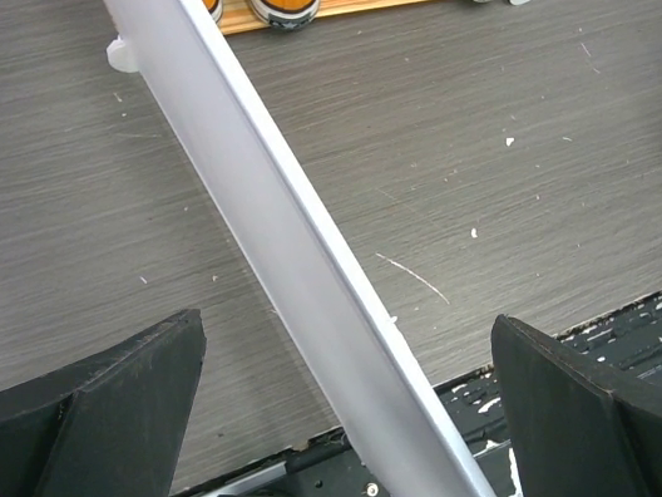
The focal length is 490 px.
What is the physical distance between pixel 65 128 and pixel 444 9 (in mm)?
384

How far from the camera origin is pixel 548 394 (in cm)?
10.5

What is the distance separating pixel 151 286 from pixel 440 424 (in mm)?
333

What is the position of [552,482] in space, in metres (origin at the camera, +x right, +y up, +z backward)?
(0.048, -0.051, -0.102)

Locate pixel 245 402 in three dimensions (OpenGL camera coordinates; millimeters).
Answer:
(-69, -124, -395)

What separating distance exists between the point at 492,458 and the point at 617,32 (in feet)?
1.572

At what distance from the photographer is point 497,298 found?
44.4cm

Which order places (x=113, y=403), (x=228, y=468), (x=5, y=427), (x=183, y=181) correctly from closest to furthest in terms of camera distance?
(x=5, y=427)
(x=113, y=403)
(x=228, y=468)
(x=183, y=181)

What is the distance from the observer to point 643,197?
0.492 m

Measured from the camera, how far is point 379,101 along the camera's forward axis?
1.568ft

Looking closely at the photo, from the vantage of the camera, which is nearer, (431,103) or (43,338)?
(43,338)

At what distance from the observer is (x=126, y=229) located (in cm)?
41.8

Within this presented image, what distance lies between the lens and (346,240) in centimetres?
44.0

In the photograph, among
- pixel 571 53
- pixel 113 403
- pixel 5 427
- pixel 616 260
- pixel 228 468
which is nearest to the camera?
pixel 5 427

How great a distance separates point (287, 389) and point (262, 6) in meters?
0.332

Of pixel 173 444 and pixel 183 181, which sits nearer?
pixel 173 444

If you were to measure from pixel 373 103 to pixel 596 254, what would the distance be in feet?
0.862

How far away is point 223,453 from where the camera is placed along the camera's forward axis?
38.4 centimetres

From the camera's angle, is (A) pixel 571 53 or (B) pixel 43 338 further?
(A) pixel 571 53

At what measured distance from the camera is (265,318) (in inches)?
16.29

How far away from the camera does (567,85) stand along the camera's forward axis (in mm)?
513

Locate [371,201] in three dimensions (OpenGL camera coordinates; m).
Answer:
(0.038, 0.043, -0.452)

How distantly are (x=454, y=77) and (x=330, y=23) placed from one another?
135 mm
